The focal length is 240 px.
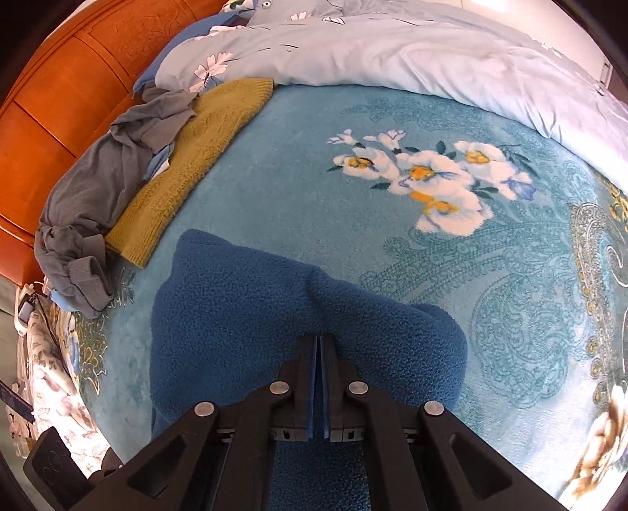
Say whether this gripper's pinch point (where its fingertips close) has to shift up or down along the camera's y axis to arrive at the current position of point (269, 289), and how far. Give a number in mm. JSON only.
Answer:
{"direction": "up", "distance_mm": 30}

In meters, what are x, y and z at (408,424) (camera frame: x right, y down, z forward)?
(0.029, 0.047, 0.064)

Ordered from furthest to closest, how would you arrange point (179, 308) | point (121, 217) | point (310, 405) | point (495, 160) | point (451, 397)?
1. point (121, 217)
2. point (495, 160)
3. point (179, 308)
4. point (451, 397)
5. point (310, 405)

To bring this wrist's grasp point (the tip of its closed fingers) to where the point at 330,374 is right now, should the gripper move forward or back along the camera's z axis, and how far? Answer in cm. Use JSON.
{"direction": "back", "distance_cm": 4.5}

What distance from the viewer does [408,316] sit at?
0.106 metres

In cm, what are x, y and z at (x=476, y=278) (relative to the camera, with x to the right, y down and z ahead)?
(12.8, 0.1, 16.6)

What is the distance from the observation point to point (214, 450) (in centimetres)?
5.4

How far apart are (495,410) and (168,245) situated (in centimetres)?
37.9

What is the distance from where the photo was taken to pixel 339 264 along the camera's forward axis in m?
0.201

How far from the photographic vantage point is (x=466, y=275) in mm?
169

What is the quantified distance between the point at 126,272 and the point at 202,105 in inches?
12.06

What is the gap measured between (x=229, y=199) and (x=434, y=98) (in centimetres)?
31.4

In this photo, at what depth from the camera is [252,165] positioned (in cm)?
27.0

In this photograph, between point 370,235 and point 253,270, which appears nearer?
point 253,270

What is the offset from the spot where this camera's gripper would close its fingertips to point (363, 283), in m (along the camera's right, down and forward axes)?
(0.035, -0.032, 0.061)

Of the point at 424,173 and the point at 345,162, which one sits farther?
the point at 345,162

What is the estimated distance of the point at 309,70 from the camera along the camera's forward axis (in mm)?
280

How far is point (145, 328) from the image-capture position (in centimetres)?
22.7

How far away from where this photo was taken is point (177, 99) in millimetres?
285

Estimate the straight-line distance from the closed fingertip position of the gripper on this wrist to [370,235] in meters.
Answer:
0.112

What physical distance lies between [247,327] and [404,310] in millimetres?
79

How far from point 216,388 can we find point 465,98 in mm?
408

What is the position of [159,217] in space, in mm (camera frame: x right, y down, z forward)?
(-203, -76, 255)

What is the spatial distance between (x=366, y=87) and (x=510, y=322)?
0.360m

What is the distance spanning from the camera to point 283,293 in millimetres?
125

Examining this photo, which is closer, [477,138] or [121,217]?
[477,138]

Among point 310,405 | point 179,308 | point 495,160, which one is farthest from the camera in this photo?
point 495,160
